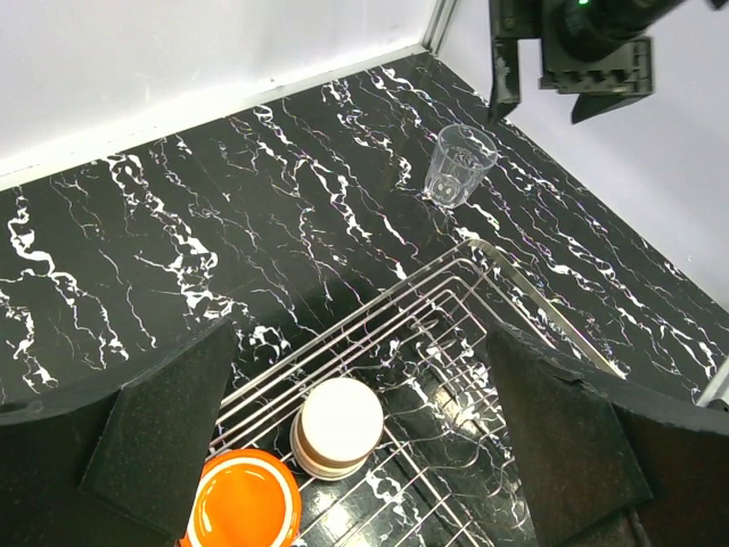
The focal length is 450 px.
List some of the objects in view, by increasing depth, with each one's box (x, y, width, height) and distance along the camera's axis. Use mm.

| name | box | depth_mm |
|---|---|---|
| orange bowl | [180, 449, 122, 98] | 306 |
| beige cup | [290, 377, 94, 104] | 345 |
| metal wire dish rack | [210, 240, 399, 307] | 452 |
| clear glass cup | [425, 124, 73, 85] | 608 |

